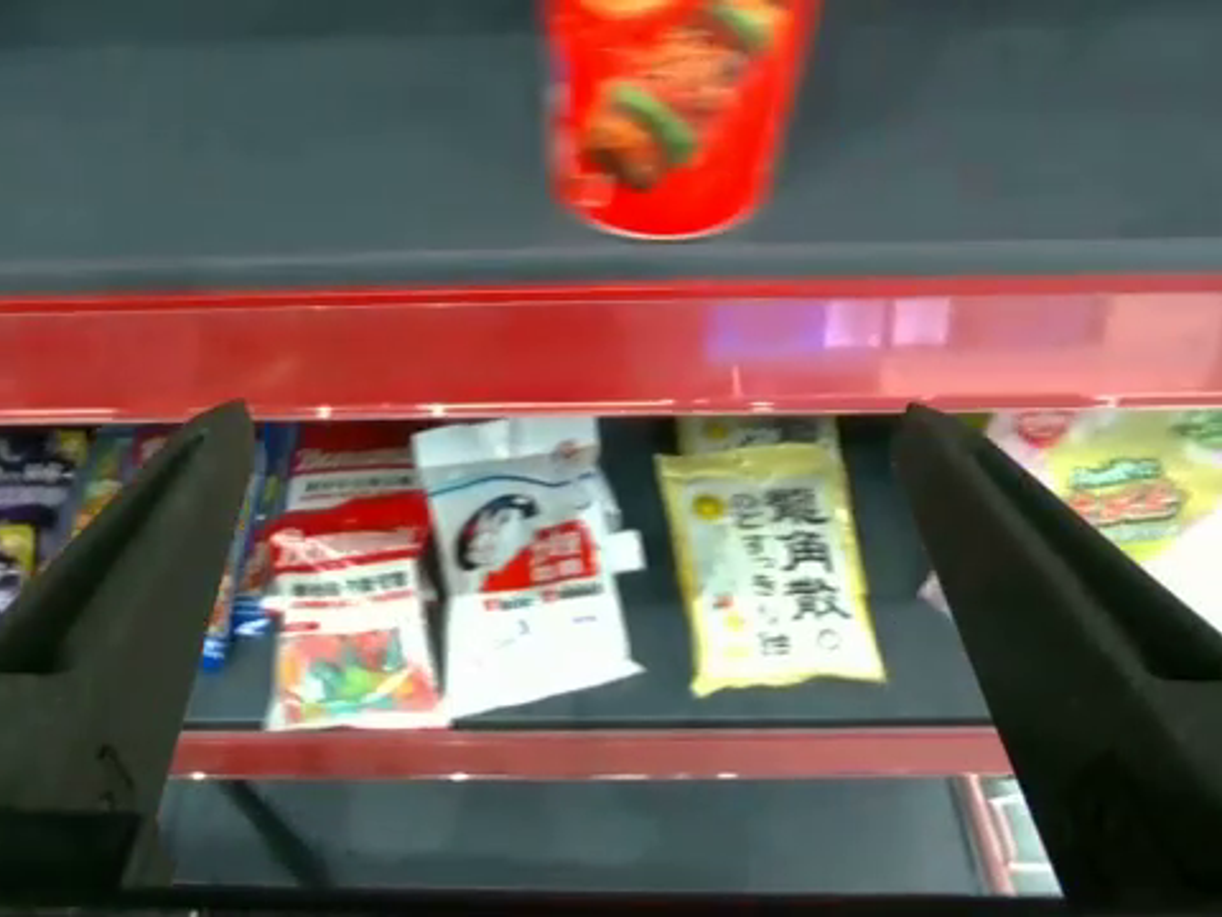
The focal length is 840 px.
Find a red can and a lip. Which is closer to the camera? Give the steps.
Red can: pixel (675, 103), depth ≈ 20.9 cm
Lip: pixel (510, 345), depth ≈ 24.0 cm
Compare the depths: 20.9 < 24.0
Closer: red can
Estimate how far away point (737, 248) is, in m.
0.237
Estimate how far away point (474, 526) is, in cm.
61.7
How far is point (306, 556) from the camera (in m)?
0.617
